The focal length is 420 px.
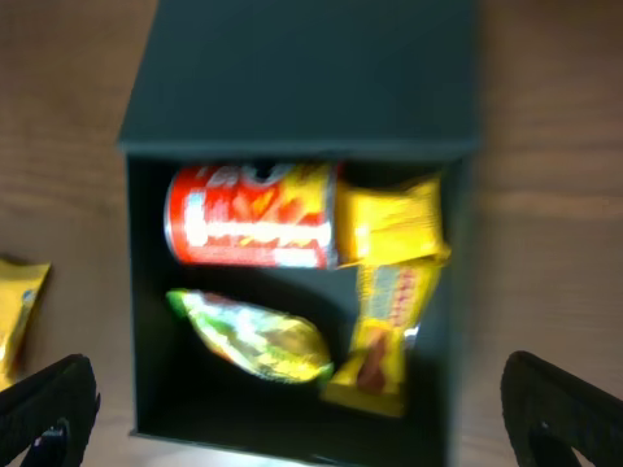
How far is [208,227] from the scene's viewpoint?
0.820 ft

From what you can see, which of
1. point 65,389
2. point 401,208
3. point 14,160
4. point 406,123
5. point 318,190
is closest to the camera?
point 65,389

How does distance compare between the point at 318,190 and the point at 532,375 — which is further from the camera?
the point at 318,190

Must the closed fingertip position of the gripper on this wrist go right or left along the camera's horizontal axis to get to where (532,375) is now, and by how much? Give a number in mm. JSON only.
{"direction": "right", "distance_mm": 48}

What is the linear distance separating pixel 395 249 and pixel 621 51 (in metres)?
0.184

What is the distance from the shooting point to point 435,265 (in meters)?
0.284

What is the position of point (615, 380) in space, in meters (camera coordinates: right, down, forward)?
(0.201, 0.097, 0.286)

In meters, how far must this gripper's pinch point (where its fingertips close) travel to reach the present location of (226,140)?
0.166

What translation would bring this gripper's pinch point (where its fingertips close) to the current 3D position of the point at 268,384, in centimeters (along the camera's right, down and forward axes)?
(-2.9, 8.3, 23.0)

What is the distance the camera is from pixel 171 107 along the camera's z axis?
0.246 m

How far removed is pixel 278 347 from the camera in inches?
11.26

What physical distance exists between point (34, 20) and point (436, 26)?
12.59 inches

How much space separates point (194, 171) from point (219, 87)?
54mm

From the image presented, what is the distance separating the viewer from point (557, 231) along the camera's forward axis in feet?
0.927

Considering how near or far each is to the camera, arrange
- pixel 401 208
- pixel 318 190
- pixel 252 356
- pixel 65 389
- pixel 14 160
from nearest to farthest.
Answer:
pixel 65 389, pixel 318 190, pixel 401 208, pixel 252 356, pixel 14 160

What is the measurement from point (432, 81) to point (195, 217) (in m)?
0.153

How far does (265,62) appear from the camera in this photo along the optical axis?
0.247 metres

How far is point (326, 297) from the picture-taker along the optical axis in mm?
311

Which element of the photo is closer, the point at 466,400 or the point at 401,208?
the point at 401,208

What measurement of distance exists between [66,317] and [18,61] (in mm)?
222

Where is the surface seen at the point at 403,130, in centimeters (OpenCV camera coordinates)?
(4.6, -5.2, 21.5)

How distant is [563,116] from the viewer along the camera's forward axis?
274 millimetres

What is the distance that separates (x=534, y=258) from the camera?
28.7 cm

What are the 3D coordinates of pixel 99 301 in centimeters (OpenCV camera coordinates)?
(-18.1, 5.8, 35.0)

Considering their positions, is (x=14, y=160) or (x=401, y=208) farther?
(x=14, y=160)

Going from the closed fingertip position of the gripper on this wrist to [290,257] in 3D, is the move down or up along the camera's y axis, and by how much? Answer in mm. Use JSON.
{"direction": "up", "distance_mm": 20}

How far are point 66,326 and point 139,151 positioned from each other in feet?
0.687
